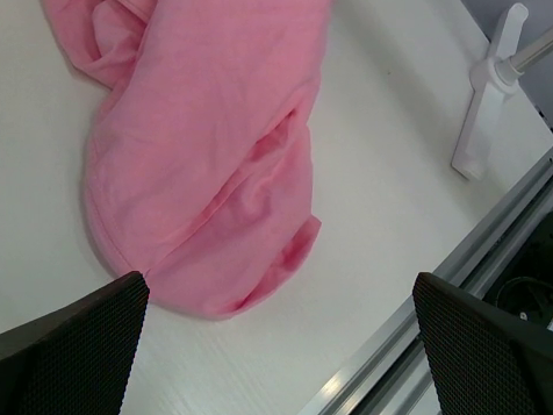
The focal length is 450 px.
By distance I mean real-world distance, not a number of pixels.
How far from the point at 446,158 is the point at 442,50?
16.4 cm

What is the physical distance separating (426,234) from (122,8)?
315mm

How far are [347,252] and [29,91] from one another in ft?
0.846

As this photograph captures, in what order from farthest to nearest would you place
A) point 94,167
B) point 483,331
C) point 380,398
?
point 380,398 > point 94,167 > point 483,331

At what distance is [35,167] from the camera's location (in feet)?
0.927

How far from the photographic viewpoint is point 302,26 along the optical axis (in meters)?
0.323

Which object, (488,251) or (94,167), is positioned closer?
(94,167)

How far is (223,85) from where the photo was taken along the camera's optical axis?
0.989ft

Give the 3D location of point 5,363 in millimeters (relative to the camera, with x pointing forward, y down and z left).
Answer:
(78, 27, 47)

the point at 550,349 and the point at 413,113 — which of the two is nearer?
the point at 550,349

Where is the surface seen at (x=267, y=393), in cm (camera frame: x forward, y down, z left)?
(29.7, 12.4, 0.6)

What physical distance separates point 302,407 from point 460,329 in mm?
222

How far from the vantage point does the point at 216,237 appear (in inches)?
11.66

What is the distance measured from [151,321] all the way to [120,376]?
158 mm

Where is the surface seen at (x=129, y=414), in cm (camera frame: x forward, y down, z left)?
(25.4, 11.8, 8.4)

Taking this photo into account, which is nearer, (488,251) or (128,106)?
(128,106)

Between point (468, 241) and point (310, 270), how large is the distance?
200mm

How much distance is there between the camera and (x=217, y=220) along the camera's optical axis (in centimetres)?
30.3

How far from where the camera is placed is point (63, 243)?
273 mm

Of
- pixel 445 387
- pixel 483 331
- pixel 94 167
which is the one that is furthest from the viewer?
pixel 94 167

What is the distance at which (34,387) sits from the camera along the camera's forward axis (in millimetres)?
84

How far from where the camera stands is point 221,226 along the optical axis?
0.300 metres

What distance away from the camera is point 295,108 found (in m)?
0.337
